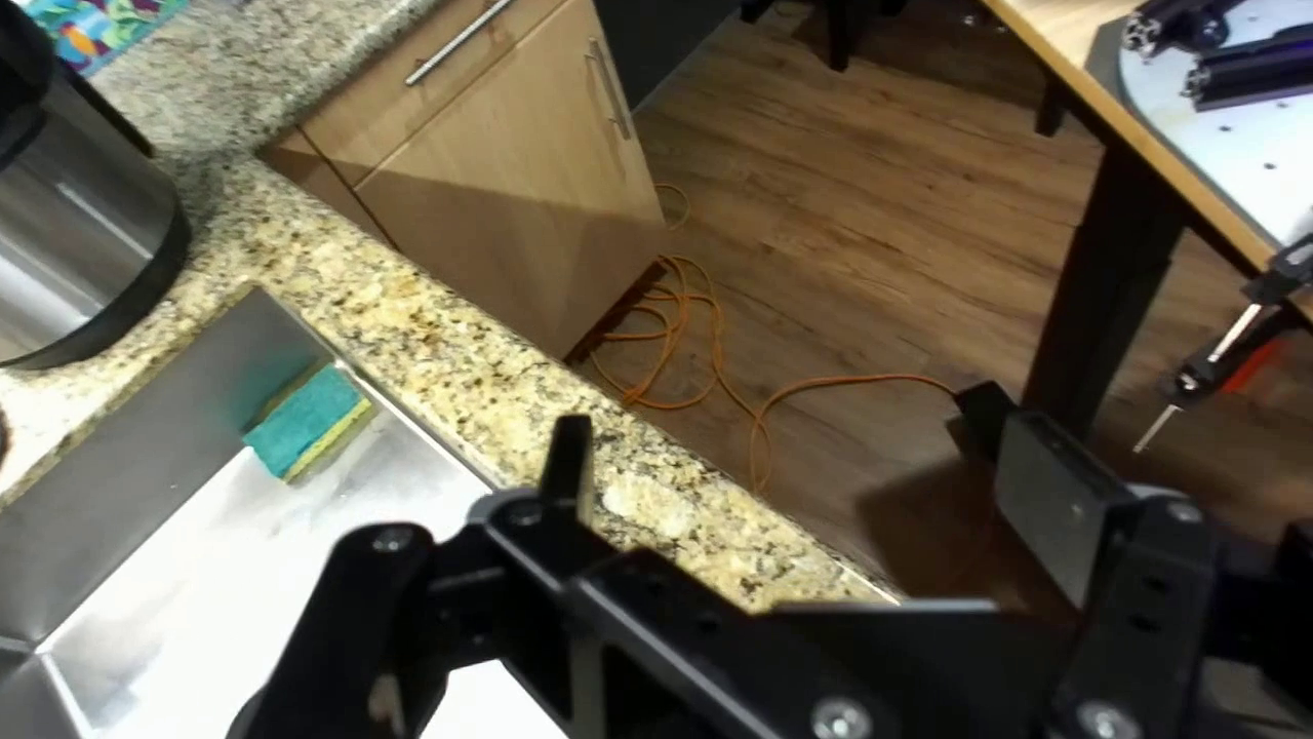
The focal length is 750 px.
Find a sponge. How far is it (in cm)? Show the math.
Location: (316, 417)
Opposite edges: (264, 463), (351, 384)
Apparent size = sqrt((351 - 264)**2 + (463 - 384)**2) = 118 px
Real size ~ 11.3 cm
Depth = focal length * real size / apparent size = 750 * 11.3 / 118 = 71.8 cm
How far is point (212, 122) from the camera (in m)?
0.84
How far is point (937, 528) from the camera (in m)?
1.26
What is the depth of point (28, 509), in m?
0.65
